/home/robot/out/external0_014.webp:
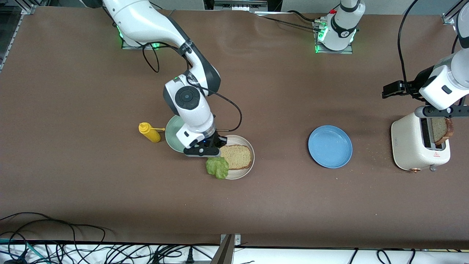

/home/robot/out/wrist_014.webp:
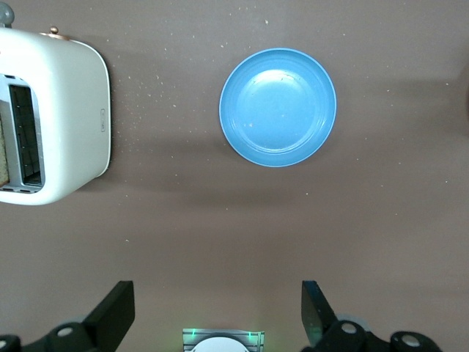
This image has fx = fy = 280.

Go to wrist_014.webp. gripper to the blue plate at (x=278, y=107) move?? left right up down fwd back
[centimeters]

8.2 centimeters to the right, 15.8 centimeters up, 34.9 centimeters forward

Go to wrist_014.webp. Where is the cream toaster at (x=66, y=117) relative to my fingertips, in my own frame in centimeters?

21.0 centimeters to the left, 12.3 centimeters up, 21.0 centimeters forward

